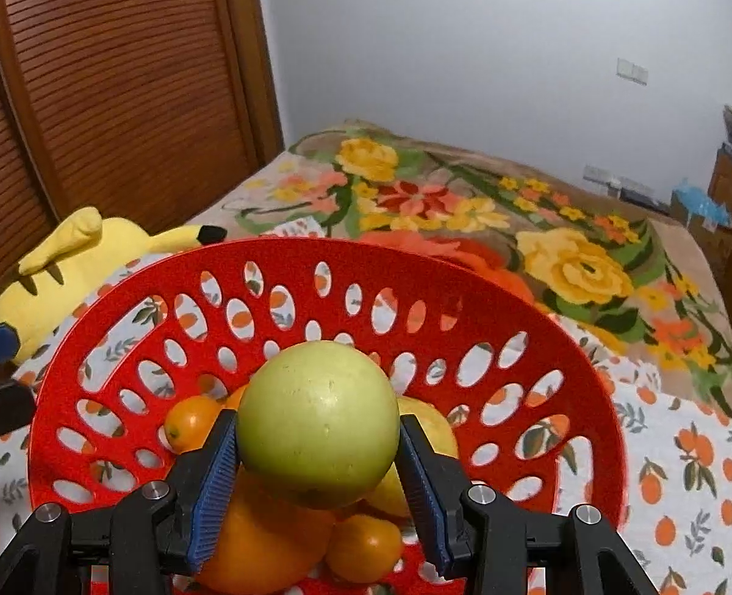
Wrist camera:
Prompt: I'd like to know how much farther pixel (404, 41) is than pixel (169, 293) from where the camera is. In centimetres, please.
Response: 139.3 cm

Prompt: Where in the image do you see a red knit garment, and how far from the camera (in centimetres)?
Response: Not in frame

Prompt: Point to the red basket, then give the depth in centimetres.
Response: (53, 406), 12.5 cm

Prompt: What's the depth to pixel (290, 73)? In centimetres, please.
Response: 188.4 cm

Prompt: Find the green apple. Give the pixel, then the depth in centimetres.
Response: (321, 418), 9.5 cm

